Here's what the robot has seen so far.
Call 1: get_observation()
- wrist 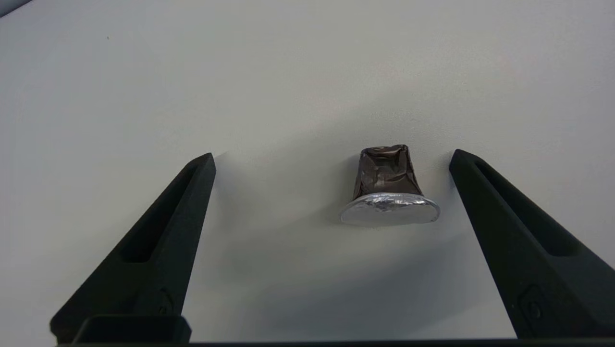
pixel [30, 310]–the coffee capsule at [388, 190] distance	17.6 cm
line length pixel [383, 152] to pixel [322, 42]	5.6 cm
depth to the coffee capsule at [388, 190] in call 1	10.6 cm
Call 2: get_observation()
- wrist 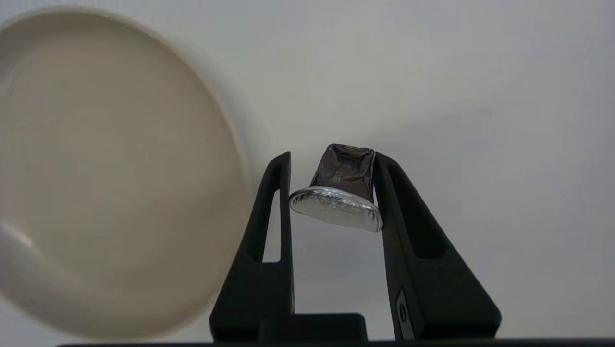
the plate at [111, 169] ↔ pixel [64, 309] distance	10.7 cm
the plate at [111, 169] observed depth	21.4 cm
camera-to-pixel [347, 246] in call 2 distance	20.7 cm
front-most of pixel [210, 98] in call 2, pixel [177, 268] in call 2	pixel [210, 98] in call 2
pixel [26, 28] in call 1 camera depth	14.3 cm
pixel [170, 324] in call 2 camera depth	20.4 cm
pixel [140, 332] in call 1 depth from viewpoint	5.6 cm
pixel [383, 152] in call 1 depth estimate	11.6 cm
